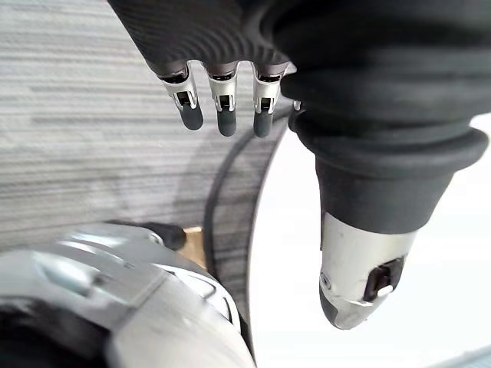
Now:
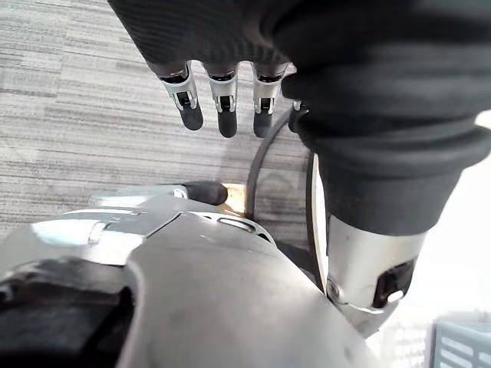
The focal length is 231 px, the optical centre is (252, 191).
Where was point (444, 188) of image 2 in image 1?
on the gripper
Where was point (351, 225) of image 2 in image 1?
on the gripper
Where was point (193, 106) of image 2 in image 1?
on the gripper
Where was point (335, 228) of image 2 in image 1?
on the gripper
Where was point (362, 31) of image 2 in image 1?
on the gripper
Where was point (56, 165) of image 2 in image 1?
out of view
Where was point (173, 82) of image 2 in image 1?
on the gripper
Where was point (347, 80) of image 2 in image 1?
on the gripper
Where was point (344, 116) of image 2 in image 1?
on the gripper
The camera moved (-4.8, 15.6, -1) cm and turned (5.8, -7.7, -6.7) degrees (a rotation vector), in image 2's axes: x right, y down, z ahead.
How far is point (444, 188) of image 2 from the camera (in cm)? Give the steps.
In image 1: it moves with the camera, so can't triangulate
Depth ≈ 5.7 cm
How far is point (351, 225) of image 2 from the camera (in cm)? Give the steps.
In image 1: it moves with the camera, so can't triangulate
Depth ≈ 6.9 cm
